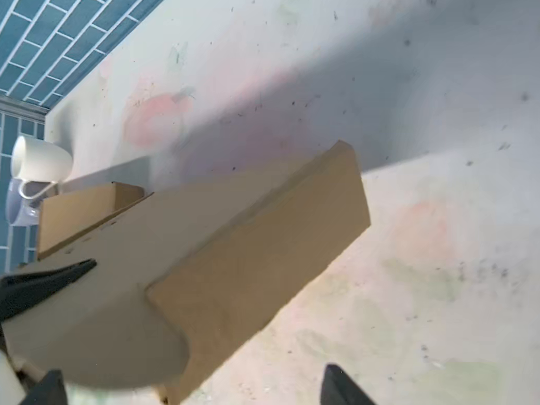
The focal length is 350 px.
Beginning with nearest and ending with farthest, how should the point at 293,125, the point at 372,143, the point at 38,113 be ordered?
the point at 372,143
the point at 293,125
the point at 38,113

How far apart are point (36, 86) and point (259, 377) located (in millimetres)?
798

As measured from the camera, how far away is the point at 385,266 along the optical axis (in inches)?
12.32

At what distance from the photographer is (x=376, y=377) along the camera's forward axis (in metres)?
0.31

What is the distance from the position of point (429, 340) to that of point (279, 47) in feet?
0.96

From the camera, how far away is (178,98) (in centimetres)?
49.0

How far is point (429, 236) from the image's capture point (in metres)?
0.30

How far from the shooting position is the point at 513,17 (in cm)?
28.6

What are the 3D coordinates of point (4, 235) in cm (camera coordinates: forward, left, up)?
(73.0, 63.9, -7.9)

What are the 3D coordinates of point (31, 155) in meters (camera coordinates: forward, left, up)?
(0.593, 0.461, 0.084)

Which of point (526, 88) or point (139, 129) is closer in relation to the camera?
point (526, 88)

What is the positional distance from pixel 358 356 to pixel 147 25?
21.47 inches

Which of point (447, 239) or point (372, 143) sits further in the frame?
point (372, 143)

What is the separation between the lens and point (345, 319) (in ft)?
1.07

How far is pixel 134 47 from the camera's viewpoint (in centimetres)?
57.7

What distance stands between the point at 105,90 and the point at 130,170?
195mm

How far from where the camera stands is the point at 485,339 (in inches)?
10.84

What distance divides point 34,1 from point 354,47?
0.54 metres

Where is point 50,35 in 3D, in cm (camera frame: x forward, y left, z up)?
(60.3, 43.3, 31.0)

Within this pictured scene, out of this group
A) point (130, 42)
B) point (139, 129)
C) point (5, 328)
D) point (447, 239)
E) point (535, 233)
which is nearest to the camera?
point (5, 328)

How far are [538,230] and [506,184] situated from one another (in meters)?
0.03

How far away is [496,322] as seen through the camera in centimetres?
27.3

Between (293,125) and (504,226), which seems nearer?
(504,226)
